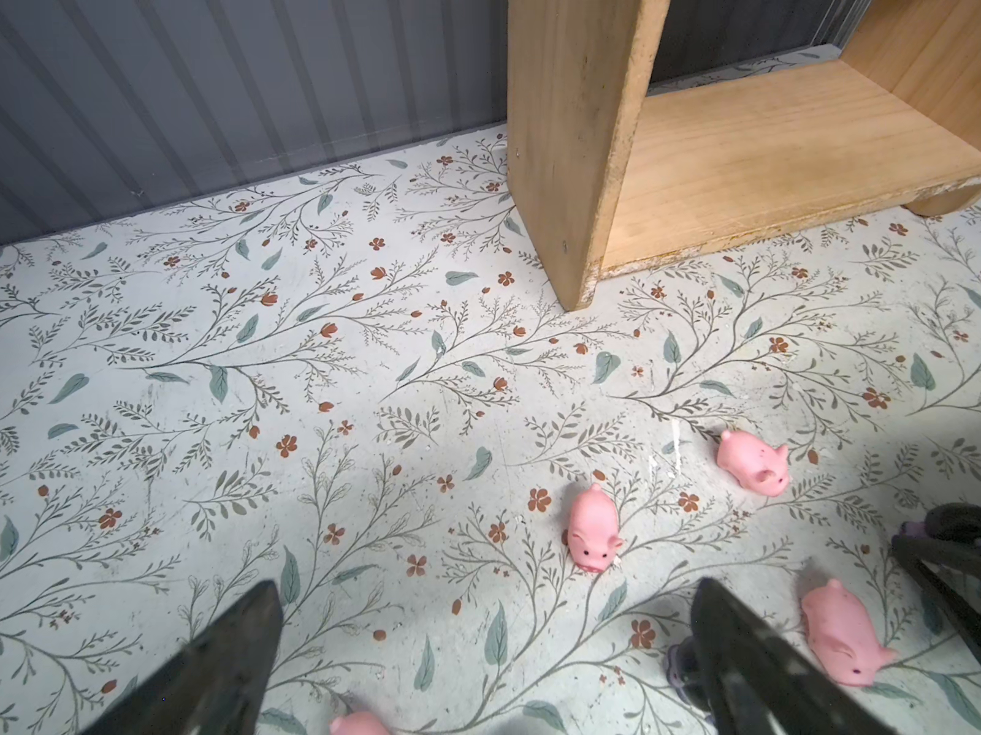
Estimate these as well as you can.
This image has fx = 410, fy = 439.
### What lateral and vertical jog brings the TCP onto the line toward the pink pig near (842, 639)?
Right 7.8 inches, down 5.5 inches.

### Depth estimate for the pink pig near (842, 639), please.
~9.0 inches.

